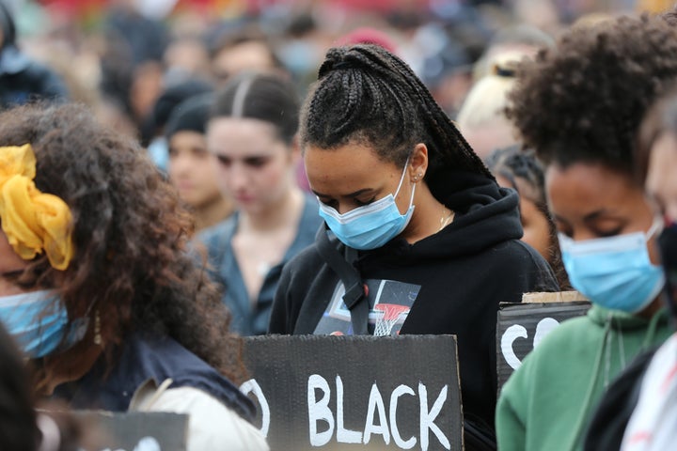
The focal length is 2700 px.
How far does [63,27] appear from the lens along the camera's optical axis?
1658 inches

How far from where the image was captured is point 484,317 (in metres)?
7.96

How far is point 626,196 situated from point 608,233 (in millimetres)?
90

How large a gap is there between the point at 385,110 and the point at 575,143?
232cm

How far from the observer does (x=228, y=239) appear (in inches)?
536

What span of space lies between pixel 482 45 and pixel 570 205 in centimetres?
1935

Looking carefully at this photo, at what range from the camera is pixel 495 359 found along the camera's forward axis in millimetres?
7781

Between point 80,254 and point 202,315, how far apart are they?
1.40ft

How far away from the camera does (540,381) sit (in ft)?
20.1

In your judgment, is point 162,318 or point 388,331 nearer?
point 162,318

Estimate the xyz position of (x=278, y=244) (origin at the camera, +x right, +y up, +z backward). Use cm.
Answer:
(-30, -10, -1346)

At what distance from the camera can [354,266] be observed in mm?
8555

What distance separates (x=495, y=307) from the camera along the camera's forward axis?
7.96 meters

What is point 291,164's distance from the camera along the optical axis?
13.6 meters

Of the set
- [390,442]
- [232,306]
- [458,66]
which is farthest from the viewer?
[458,66]

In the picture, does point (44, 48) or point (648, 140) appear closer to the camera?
point (648, 140)

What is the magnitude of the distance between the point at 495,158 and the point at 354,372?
3077 mm

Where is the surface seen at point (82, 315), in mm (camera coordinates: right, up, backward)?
(-603, -211, -6348)

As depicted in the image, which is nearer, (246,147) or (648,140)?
(648,140)

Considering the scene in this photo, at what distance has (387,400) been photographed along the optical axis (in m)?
7.76

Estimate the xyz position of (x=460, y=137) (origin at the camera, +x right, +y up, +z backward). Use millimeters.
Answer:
(380, 274, -8414)

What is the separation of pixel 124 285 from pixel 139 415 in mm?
476

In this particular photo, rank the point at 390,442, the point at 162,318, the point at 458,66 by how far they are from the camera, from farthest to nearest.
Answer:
the point at 458,66
the point at 390,442
the point at 162,318
